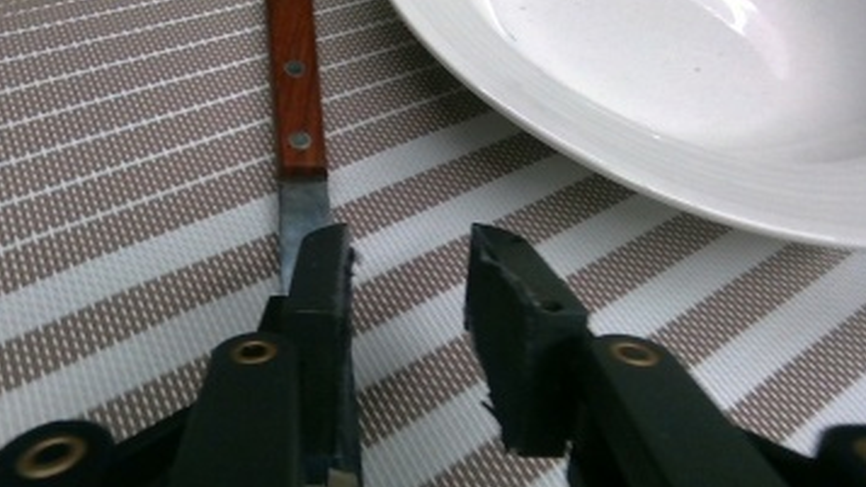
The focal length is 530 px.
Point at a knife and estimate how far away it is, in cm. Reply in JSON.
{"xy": [304, 204], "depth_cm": 13.4}
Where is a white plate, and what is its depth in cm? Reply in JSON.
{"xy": [680, 59], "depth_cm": 17.7}
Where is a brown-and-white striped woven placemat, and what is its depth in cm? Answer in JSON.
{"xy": [73, 95], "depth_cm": 14.9}
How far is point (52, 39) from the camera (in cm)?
15.9
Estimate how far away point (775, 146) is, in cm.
15.6
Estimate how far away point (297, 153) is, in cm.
13.8
